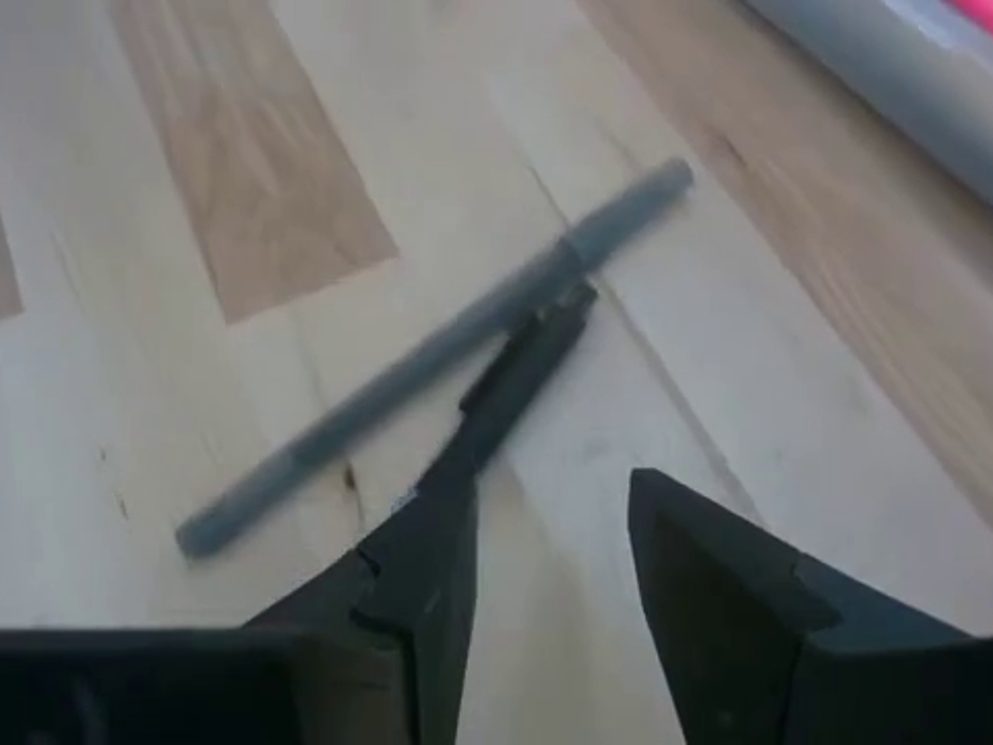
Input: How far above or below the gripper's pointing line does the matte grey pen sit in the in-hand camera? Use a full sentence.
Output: Relative to where the jaws point in the wrist view, the matte grey pen is 0.5 cm up.
